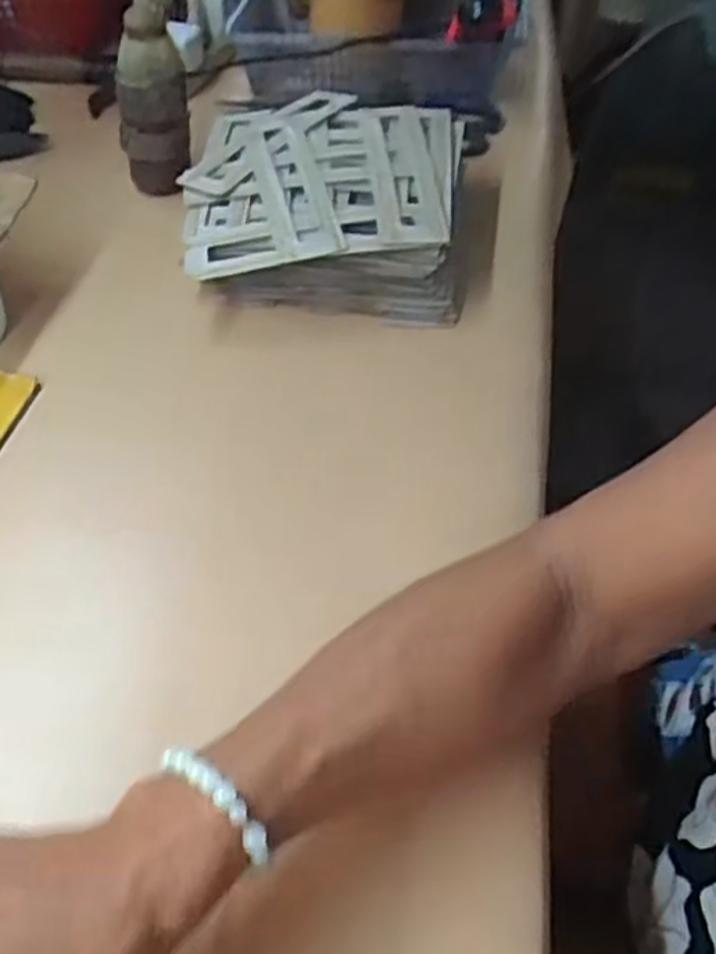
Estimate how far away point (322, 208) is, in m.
0.581
